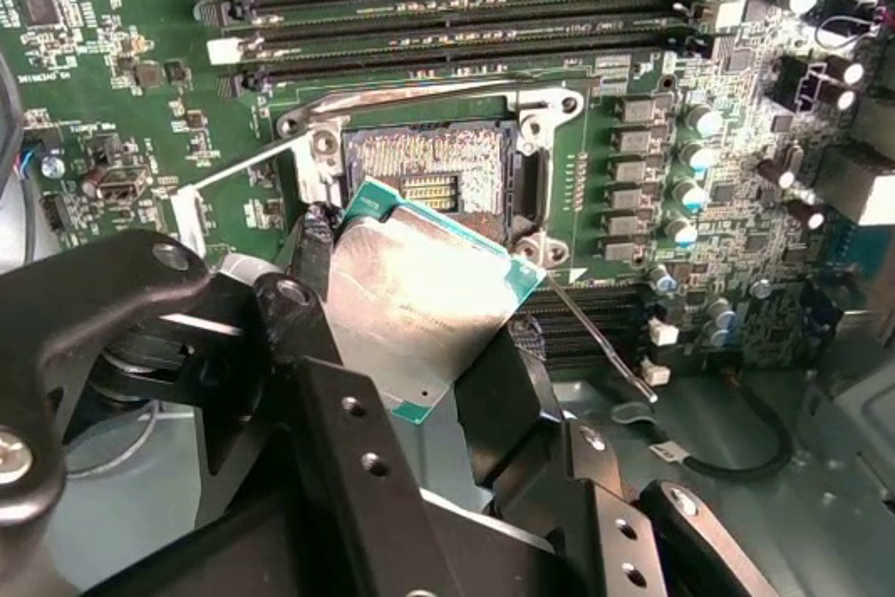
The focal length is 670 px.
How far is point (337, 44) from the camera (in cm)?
20.8
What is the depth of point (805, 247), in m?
0.248
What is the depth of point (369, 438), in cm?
8.5
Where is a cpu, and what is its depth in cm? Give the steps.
Location: (416, 299)
Opposite edges: (331, 268), (483, 347)
Apparent size = sqrt((483 - 331)^2 + (347 - 268)^2) = 171 px
Physical size: about 4.0 cm
Depth = focal length * physical size / apparent size = 670 * 4.0 / 171 = 15.7 cm
